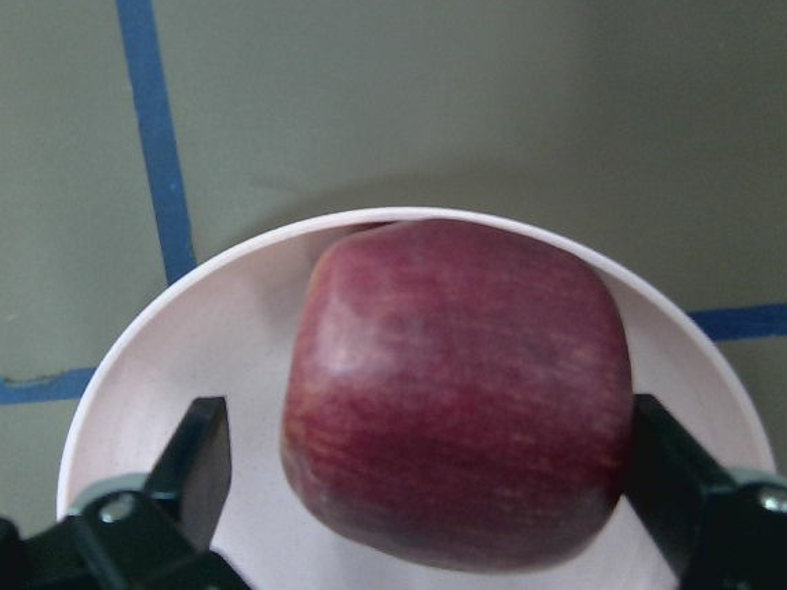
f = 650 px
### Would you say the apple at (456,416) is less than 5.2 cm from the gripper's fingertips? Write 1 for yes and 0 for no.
1

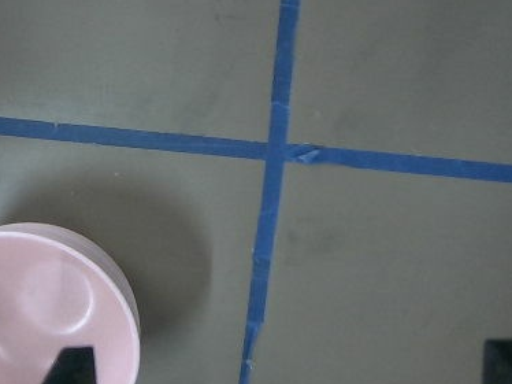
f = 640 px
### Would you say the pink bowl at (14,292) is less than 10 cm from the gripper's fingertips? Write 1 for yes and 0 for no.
0

